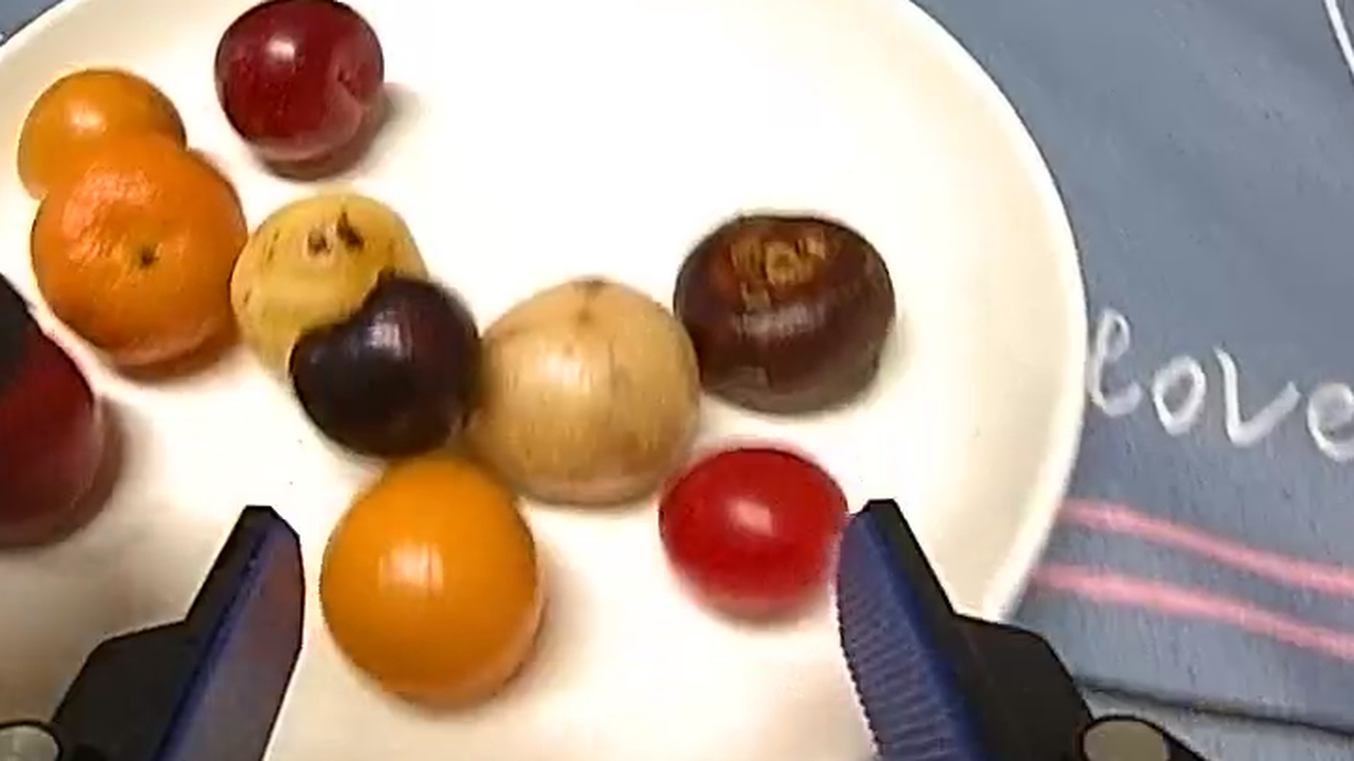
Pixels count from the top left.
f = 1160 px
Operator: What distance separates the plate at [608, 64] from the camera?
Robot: Roughly 0.283 meters.
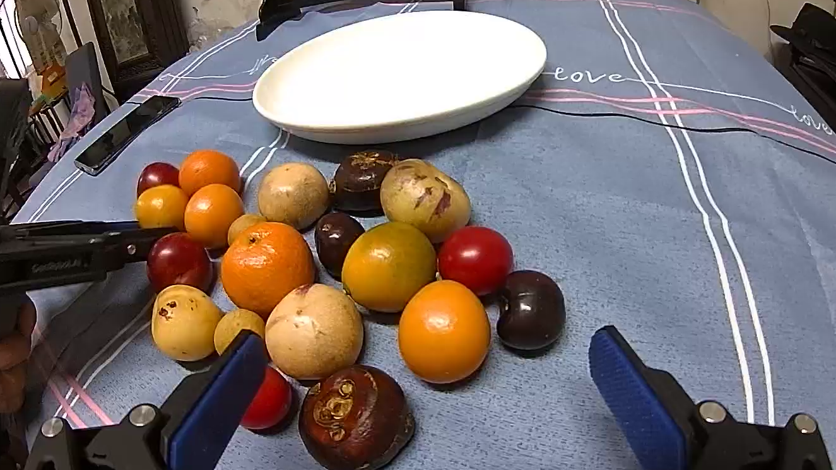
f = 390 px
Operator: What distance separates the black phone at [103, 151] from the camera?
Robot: Roughly 0.341 meters.
